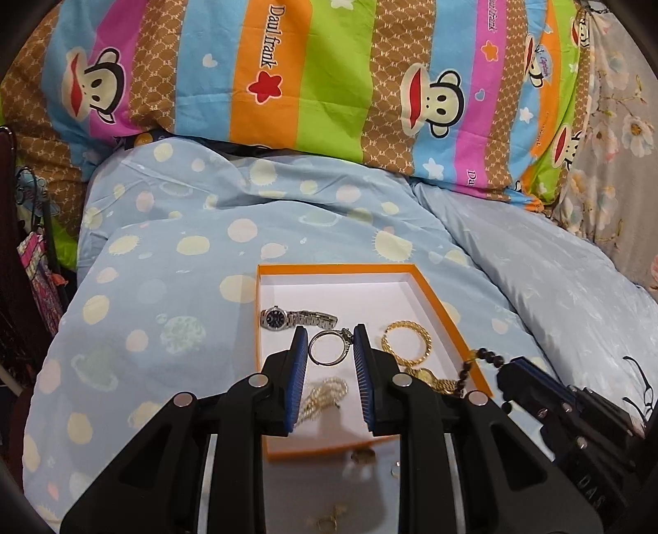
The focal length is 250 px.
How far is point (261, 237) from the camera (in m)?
0.367
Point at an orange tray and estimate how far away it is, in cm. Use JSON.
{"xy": [436, 307], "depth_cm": 28.2}
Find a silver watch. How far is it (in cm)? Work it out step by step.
Pixel: (288, 318)
Opposite edges: (260, 317), (336, 323)
Size in the image = sqrt((336 - 260)**2 + (323 - 317)**2) = 76 px
Actual size ~ 8.0 cm
Distance from the camera = focal length * actual size / size in the image = 250 * 8.0 / 76 = 26.3 cm
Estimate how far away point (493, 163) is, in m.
0.609
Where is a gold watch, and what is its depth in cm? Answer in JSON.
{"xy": [436, 380], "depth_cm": 21.9}
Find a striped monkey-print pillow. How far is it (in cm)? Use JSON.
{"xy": [288, 78], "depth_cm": 39.2}
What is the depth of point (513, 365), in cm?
10.6
